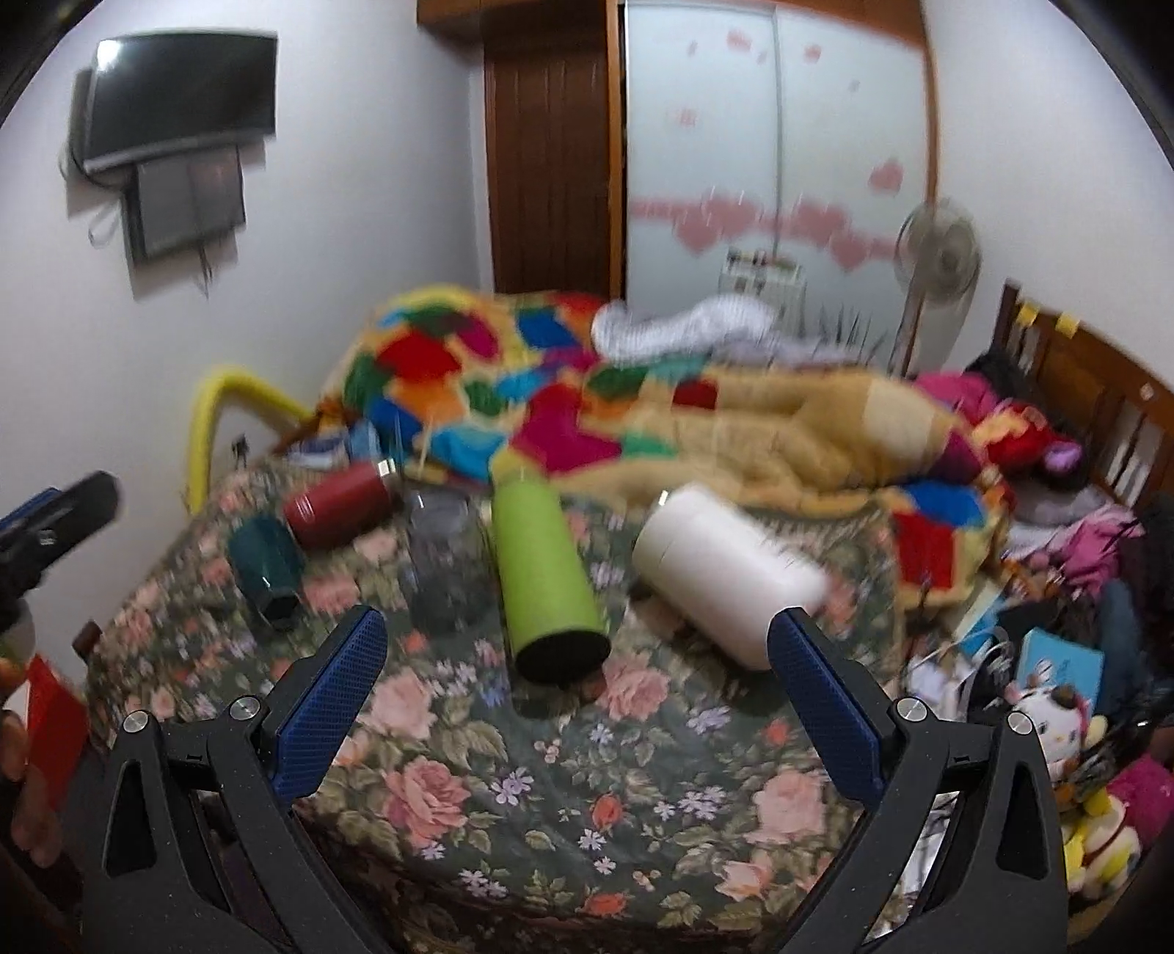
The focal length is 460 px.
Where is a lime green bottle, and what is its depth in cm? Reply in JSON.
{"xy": [547, 580], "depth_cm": 30.5}
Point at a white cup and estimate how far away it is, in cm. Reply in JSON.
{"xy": [727, 573], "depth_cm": 28.3}
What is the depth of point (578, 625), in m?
0.273
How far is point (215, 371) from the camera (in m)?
1.075
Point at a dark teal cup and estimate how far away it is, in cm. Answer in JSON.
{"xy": [266, 566], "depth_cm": 32.5}
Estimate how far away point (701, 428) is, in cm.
71.0
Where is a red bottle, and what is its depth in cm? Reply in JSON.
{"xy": [340, 503], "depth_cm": 41.1}
